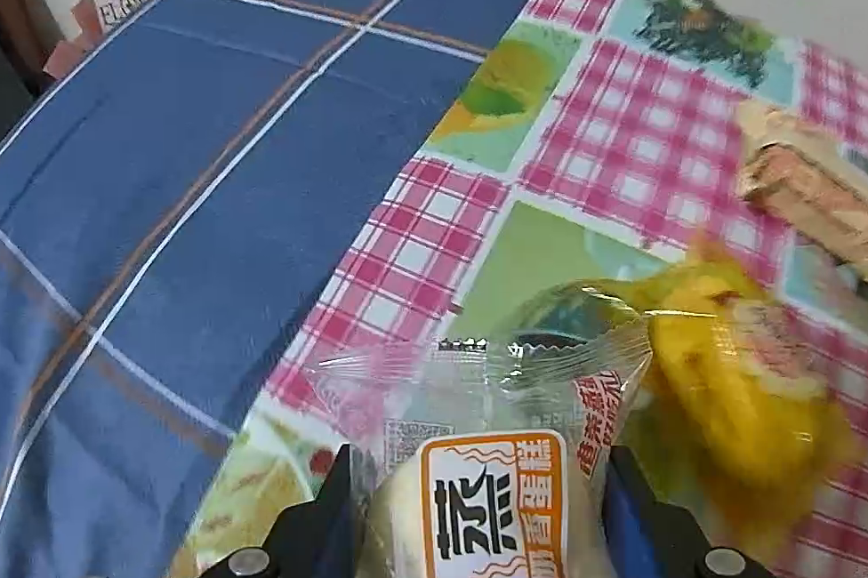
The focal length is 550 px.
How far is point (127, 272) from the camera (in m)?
0.210
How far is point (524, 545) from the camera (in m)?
0.083
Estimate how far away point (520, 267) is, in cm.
21.3
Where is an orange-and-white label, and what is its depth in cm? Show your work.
Location: (494, 493)
Edges: (423, 522), (566, 515)
Size in the image = √((566 - 423)² + (522 - 515)²) = 143 px
Real size ≈ 2.4 cm
Depth = focal length × real size / size in the image = 550 × 2.4 / 143 = 9.2 cm
